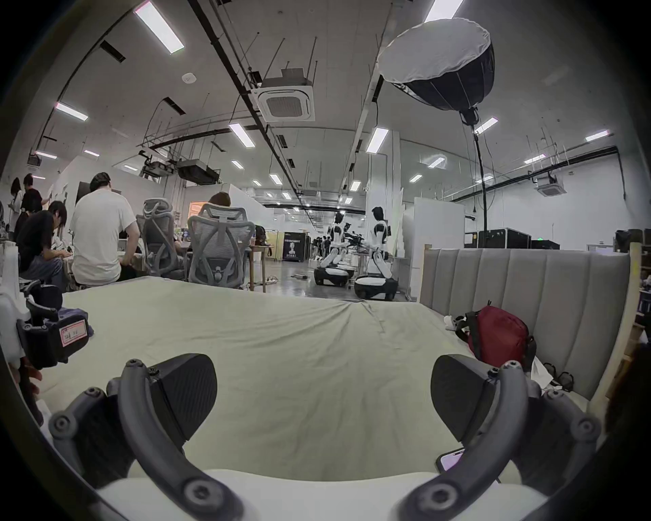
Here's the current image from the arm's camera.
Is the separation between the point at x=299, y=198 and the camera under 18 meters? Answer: Yes.
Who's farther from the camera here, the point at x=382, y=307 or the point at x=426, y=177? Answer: point at x=426, y=177
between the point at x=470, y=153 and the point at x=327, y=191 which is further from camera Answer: point at x=327, y=191
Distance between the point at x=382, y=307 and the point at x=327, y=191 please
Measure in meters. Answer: 7.96
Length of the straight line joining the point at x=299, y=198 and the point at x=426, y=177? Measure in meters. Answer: 5.39
